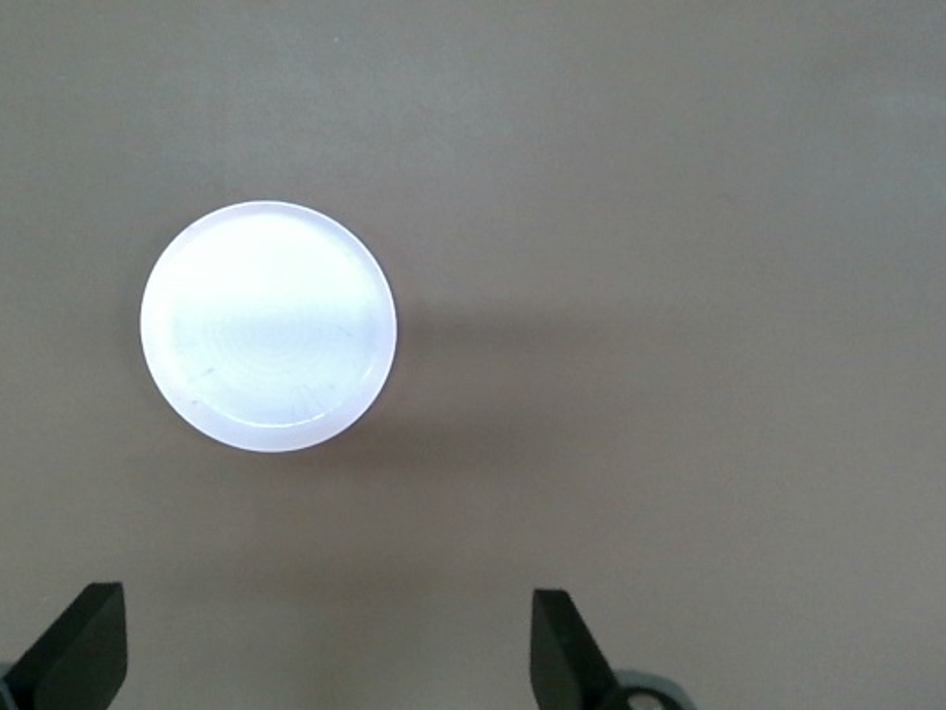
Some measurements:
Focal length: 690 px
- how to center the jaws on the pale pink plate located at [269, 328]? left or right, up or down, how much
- left by 7 centimetres and up by 4 centimetres
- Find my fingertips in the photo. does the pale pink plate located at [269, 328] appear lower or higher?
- higher
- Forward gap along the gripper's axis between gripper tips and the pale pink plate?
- 35 centimetres
